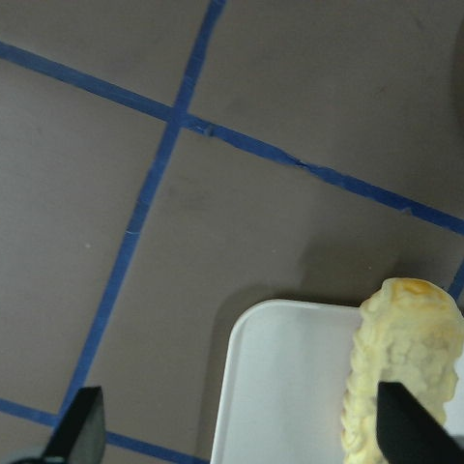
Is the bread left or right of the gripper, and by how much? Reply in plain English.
Just about 4.6 in to the right.

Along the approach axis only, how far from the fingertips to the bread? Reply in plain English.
Close to 4.7 in.

